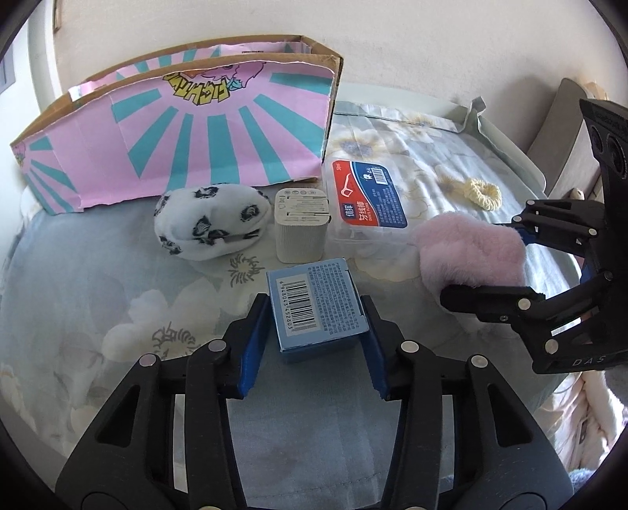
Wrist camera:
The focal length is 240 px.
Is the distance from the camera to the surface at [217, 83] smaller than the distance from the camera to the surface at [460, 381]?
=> no
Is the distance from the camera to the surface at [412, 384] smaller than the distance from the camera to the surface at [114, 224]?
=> yes
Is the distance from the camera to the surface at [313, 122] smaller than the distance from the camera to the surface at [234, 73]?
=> no
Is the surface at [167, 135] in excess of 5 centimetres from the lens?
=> yes
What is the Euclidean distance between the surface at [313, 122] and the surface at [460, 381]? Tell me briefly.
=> Somewhere around 16.0 centimetres.
